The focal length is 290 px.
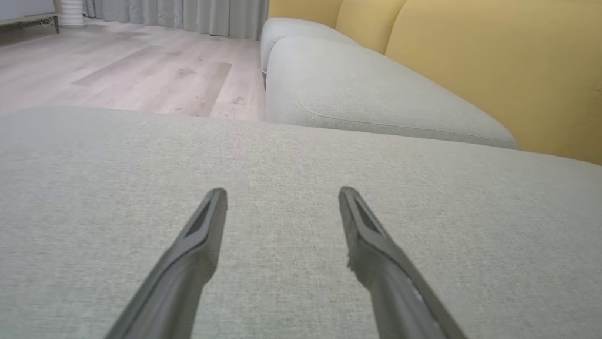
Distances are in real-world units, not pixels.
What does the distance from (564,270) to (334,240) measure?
0.19 metres

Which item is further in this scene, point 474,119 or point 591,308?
point 474,119

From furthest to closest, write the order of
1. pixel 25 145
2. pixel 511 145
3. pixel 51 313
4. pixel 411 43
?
pixel 411 43 > pixel 511 145 > pixel 25 145 > pixel 51 313

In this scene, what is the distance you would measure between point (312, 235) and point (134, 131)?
0.805 ft

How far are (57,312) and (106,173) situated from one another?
130 millimetres

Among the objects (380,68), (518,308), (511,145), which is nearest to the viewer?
(518,308)

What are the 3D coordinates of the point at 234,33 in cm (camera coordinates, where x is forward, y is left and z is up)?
(344.7, 80.0, 165.1)

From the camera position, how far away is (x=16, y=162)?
0.772ft

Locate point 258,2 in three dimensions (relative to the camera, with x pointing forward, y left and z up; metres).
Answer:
(3.317, 0.487, 1.946)

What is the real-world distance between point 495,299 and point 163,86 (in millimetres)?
1718

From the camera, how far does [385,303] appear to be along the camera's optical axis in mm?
72

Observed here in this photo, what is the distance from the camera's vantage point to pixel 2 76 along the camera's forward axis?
129.2 centimetres

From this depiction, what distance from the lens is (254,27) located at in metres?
3.44

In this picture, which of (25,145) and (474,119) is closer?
(25,145)

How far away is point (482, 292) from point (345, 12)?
2.61 metres

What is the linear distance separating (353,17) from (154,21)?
8.035 ft

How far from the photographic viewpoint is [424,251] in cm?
22.2

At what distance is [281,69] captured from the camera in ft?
3.21

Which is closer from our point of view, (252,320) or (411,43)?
(252,320)

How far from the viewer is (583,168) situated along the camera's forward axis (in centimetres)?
49.0

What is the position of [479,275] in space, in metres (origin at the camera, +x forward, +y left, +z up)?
(0.211, -0.129, -0.077)

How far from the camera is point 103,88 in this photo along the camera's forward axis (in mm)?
1385

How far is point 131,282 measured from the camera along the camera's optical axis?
15.9 cm
